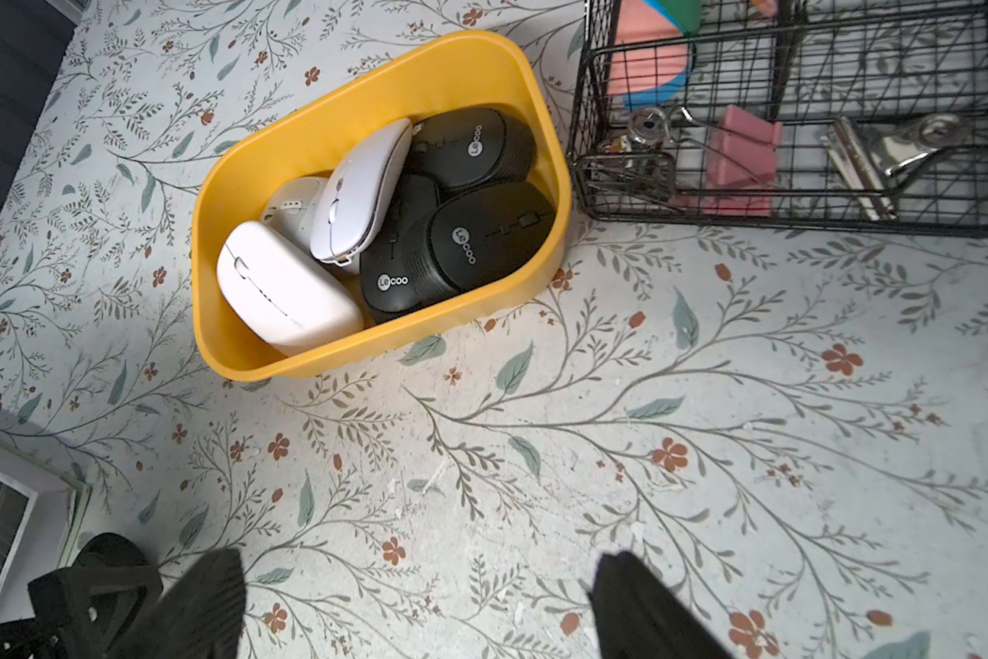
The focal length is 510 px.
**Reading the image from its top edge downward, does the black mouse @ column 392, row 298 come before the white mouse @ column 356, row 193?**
No.

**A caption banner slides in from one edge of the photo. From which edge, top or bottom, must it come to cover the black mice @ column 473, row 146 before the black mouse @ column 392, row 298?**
Top.

